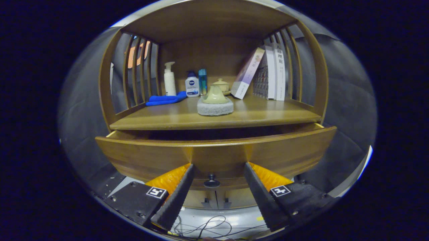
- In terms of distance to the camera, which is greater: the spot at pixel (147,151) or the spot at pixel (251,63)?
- The spot at pixel (251,63).
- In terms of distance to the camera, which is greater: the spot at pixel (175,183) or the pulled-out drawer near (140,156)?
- The pulled-out drawer near (140,156).
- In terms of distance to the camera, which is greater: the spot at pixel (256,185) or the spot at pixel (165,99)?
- The spot at pixel (165,99).
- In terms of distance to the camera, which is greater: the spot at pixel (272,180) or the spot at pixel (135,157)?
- The spot at pixel (135,157).
